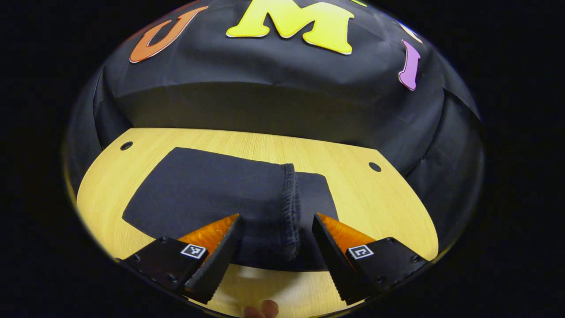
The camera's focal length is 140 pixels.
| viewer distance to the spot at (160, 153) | 289 millimetres |
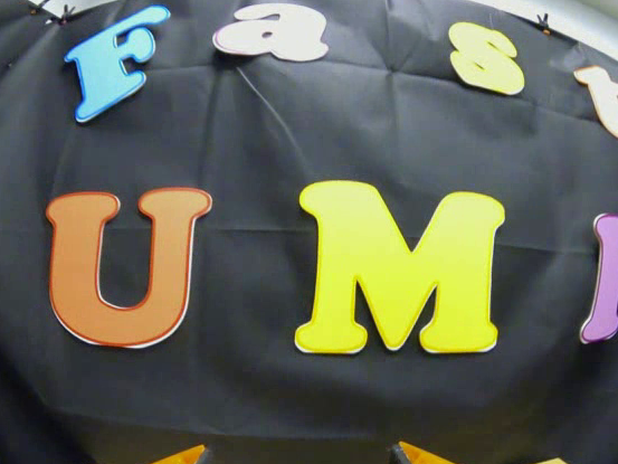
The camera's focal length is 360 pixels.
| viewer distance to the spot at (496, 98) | 550 millimetres |
